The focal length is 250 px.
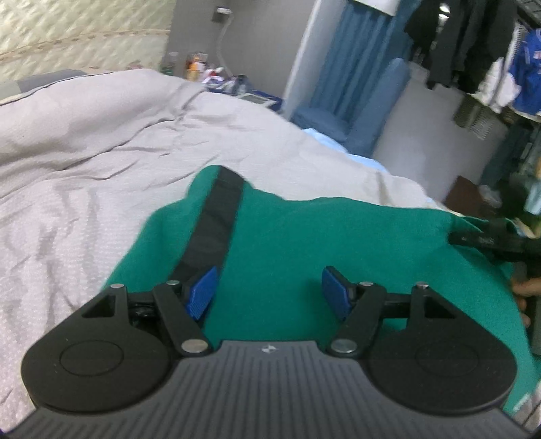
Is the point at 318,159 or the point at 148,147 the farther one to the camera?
the point at 318,159

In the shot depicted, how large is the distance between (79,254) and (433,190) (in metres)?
2.469

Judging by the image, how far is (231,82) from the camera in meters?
1.084

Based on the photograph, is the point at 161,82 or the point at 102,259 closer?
the point at 102,259

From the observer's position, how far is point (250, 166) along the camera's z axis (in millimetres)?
424

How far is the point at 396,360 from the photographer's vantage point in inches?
2.04

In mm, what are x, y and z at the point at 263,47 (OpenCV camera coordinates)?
(-31, -852, 1100)

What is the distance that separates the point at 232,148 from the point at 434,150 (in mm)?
2034

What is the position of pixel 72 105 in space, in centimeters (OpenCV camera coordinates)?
(-31.2, -17.0, 28.1)

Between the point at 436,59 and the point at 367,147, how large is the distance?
2.324ft

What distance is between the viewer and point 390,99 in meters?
1.220

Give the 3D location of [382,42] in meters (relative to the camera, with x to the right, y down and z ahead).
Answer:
(0.857, -1.297, 1.450)

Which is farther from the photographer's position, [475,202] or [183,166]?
[475,202]

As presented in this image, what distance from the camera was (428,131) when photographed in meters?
1.723

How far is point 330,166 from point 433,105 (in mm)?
1806

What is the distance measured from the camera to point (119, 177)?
0.314 metres

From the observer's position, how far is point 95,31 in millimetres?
486

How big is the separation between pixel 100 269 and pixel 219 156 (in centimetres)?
28.4

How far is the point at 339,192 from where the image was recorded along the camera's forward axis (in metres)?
0.431

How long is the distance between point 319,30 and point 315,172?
1172mm

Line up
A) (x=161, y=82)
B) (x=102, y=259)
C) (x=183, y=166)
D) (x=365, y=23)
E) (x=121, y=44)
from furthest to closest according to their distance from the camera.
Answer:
(x=365, y=23)
(x=121, y=44)
(x=161, y=82)
(x=183, y=166)
(x=102, y=259)

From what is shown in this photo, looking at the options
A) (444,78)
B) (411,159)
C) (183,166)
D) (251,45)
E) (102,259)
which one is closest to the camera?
(102,259)

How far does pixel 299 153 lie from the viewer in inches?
20.06
